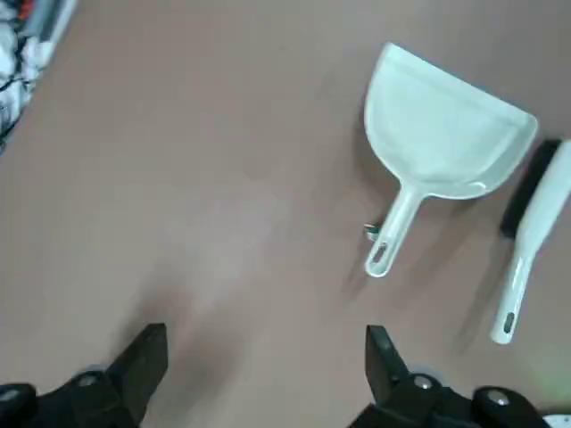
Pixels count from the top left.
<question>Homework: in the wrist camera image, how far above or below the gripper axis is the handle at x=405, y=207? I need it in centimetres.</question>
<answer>up by 2.7 cm</answer>
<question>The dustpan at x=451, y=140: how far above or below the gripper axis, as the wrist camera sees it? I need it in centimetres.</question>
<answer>up by 11.9 cm</answer>
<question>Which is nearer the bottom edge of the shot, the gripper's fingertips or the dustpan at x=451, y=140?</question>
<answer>the gripper's fingertips</answer>
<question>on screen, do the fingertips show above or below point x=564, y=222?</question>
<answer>below</answer>
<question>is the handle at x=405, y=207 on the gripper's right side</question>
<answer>yep</answer>
